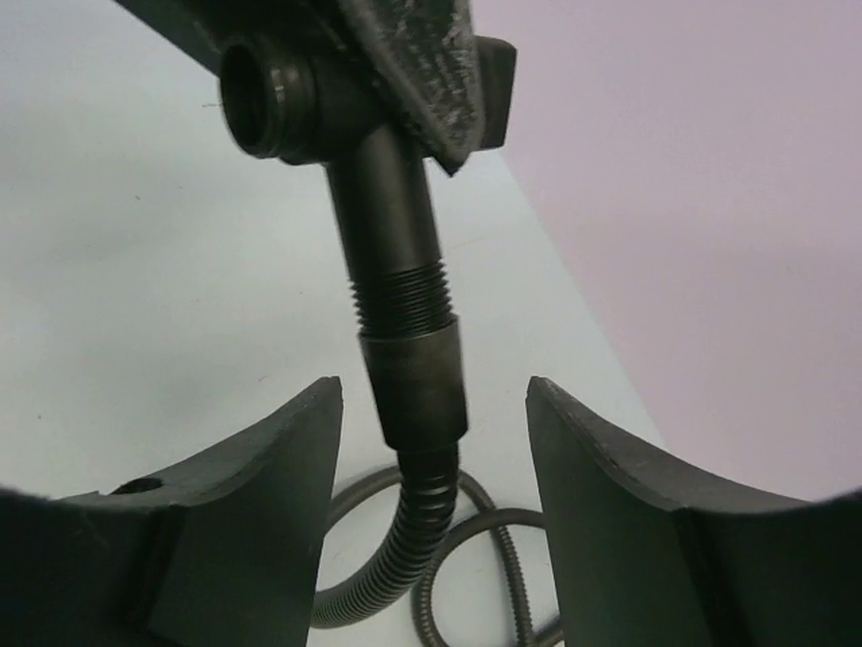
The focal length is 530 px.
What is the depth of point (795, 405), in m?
0.58
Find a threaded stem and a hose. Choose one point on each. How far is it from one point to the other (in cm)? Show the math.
Threaded stem: pixel (406, 303), depth ≈ 10.0 cm
Hose: pixel (489, 519), depth ≈ 42.0 cm
Gap across the image ≈ 16.5 cm
Depth gap = 42.0 - 10.0 = 32.0 cm
Distance = sqrt(gap across the image^2 + depth gap^2) = sqrt(16.5^2 + 32.0^2) = 36.0 cm
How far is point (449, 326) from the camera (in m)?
0.10
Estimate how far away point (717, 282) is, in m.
0.59
